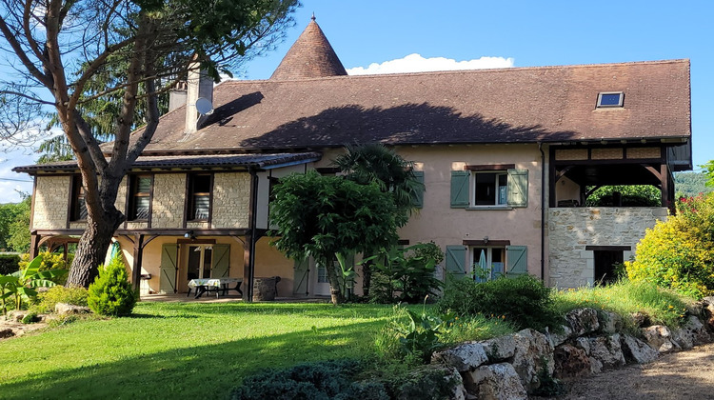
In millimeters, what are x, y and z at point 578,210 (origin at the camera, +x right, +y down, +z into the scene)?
(6177, 306, 18672)

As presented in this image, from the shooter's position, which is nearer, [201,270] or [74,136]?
[74,136]

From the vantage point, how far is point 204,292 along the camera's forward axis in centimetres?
2109

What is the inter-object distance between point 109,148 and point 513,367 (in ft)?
59.4

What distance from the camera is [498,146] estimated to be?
19422 mm

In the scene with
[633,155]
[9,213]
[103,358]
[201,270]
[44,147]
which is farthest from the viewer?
[9,213]

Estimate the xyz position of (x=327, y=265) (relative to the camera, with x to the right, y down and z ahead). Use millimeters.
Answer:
(-696, 1564, 16047)

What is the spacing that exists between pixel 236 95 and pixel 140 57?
444 inches

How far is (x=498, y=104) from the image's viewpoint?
21.1 metres

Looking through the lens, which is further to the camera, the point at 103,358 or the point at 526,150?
the point at 526,150

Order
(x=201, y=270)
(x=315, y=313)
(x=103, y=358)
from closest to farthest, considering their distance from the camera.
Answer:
(x=103, y=358), (x=315, y=313), (x=201, y=270)

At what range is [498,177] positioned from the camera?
64.8ft

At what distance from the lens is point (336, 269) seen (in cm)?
1898

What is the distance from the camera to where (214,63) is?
45.9 ft

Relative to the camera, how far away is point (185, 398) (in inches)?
256

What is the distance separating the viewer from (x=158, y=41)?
14469mm

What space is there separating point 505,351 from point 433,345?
130cm

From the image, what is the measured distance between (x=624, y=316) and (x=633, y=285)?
1898 mm

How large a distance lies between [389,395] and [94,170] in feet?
32.2

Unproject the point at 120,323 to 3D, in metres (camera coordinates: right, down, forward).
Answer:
(-4.09, 2.13, 11.58)

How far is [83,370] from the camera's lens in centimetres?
766

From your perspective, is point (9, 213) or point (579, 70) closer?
point (579, 70)

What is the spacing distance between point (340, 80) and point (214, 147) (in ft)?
19.8
